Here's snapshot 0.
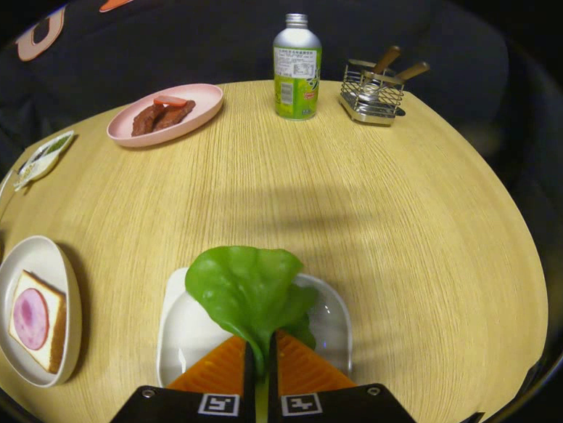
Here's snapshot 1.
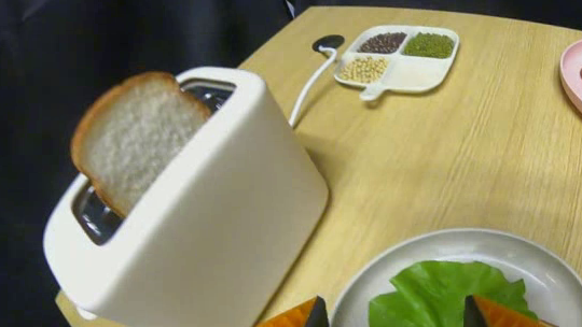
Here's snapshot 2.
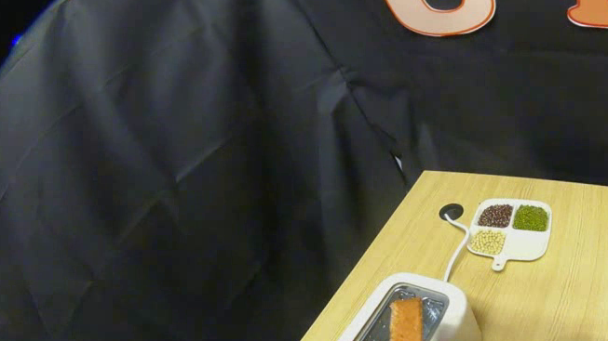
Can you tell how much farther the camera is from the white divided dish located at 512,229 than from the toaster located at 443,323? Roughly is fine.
About 21 centimetres
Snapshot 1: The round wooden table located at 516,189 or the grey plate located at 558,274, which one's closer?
The grey plate
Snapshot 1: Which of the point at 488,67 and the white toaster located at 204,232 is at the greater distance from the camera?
The point at 488,67
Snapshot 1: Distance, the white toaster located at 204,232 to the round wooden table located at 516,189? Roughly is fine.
About 27 centimetres
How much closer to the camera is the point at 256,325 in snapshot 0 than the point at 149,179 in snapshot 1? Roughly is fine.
8 centimetres
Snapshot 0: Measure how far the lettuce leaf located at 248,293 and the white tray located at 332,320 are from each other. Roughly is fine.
About 7 centimetres
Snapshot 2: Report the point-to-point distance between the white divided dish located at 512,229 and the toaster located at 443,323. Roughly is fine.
About 32 centimetres
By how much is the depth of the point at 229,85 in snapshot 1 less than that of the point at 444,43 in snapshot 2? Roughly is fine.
41 centimetres
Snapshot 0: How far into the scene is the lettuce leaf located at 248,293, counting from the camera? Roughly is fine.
About 14 centimetres
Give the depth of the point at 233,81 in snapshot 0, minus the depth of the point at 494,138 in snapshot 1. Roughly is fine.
19 centimetres
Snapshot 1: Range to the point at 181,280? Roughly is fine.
About 20 centimetres
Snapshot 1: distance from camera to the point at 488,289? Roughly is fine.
About 21 centimetres
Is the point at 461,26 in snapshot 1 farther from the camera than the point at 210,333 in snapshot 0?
Yep
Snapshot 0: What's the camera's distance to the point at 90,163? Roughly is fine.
About 29 centimetres
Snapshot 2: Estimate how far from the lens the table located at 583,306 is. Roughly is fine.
About 26 centimetres
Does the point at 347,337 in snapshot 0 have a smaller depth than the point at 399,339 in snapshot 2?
Nope
